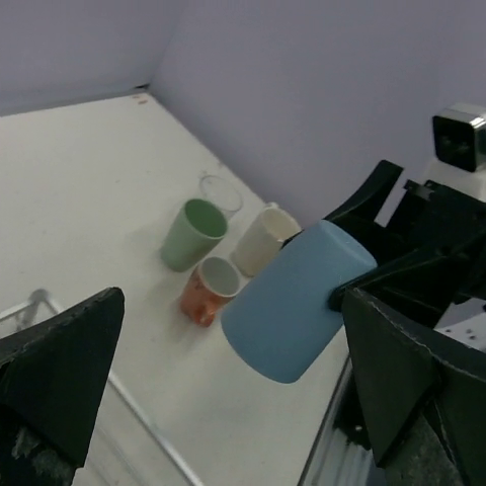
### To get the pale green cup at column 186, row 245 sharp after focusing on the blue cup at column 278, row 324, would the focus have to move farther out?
Yes.

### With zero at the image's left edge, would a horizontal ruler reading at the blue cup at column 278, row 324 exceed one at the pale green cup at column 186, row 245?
Yes.

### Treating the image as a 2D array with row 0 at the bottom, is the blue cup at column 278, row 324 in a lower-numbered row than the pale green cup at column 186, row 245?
Yes.

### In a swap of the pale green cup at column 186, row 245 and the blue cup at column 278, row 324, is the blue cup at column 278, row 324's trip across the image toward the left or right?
Left.

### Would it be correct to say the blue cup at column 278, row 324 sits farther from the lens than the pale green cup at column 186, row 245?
No.

